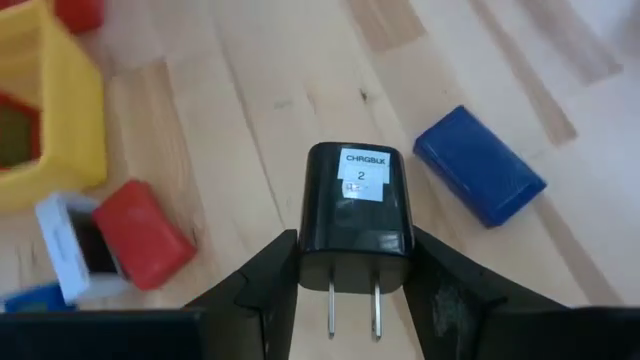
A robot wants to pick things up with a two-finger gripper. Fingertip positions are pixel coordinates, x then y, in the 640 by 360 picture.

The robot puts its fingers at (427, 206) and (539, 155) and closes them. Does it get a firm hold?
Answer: Yes

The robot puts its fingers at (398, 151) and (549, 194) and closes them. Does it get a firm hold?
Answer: Yes

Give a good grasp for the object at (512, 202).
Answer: [[433, 200], [509, 137]]

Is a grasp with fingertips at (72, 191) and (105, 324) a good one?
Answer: No

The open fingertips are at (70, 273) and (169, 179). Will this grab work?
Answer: Yes

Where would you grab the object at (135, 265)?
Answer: [[87, 316], [184, 192]]

